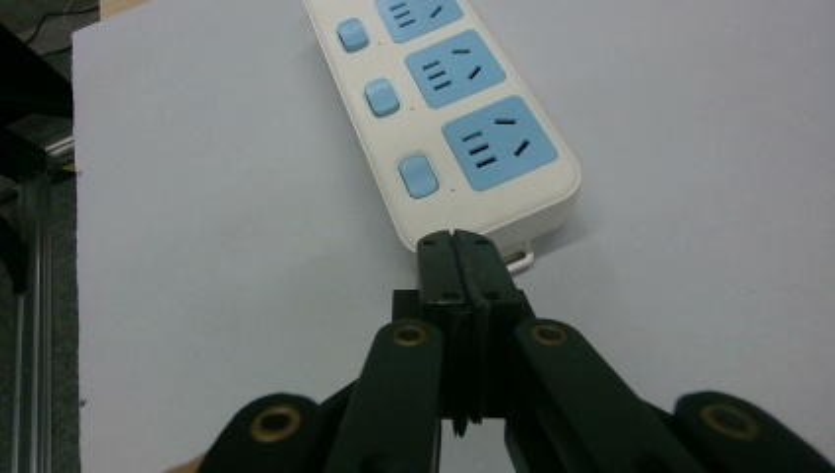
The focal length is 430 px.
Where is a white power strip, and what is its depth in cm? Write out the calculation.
Location: (444, 109)
Edge pixels: (366, 154), (525, 87)
Size in the image = sqrt((525 - 366)**2 + (154 - 87)**2) = 173 px
Physical size ~ 6.9 cm
Depth = focal length * physical size / size in the image = 430 * 6.9 / 173 = 17.2 cm
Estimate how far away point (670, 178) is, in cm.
17.6
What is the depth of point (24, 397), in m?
0.93
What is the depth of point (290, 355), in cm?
17.2
